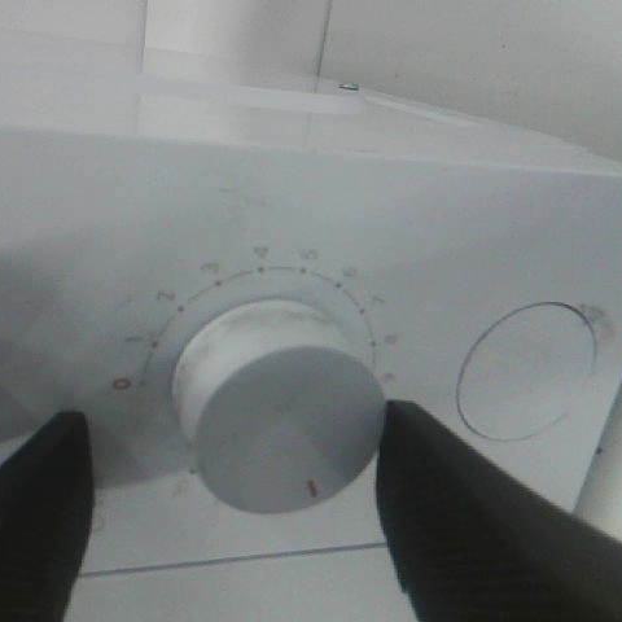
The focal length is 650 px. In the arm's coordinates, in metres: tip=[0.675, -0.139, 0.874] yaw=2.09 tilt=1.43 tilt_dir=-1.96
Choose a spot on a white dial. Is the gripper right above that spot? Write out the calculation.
White dial: at (277, 420)
Going straight down, the gripper lands at: (266, 459)
Error right in the picture ≈ 0.012 m
Error up in the picture ≈ 0.003 m
Picture right, in the arm's axes = (cos(yaw), sin(yaw)) = (cos(2.09), sin(2.09)) = (-0.496, 0.868)
Picture up, in the arm's axes = (-sin(yaw), cos(yaw)) = (-0.868, -0.496)
Move = error right · picture right + error up · picture up = 0.012 · (-0.496, 0.868) + 0.003 · (-0.868, -0.496) = (-0.009, 0.009) m
Goal = tip + move = (0.675, -0.139) + (-0.009, 0.009) = (0.666, -0.130) m
Length of the move = √((-0.009)² + 0.009²) = 0.013 m
Lined up (within 0.02 m)? 0.013 < 0.02, so yes
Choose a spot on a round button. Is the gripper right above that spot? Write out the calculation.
Round button: at (526, 369)
Going straight down, the gripper lands at: (266, 459)
Error right in the picture ≈ 0.003 m
Error up in the picture ≈ 0.022 m
Picture right, in the arm's axes = (cos(yaw), sin(yaw)) = (cos(2.09), sin(2.09)) = (-0.496, 0.868)
Picture up, in the arm's axes = (-sin(yaw), cos(yaw)) = (-0.868, -0.496)
Move = error right · picture right + error up · picture up = 0.003 · (-0.496, 0.868) + 0.022 · (-0.868, -0.496) = (-0.021, -0.008) m
Goal = tip + move = (0.675, -0.139) + (-0.021, -0.008) = (0.654, -0.147) m
Length of the move = √((-0.021)² + (-0.008)²) = 0.022 m
Lined up (within 0.02 m)? 0.022 ≥ 0.02, so no
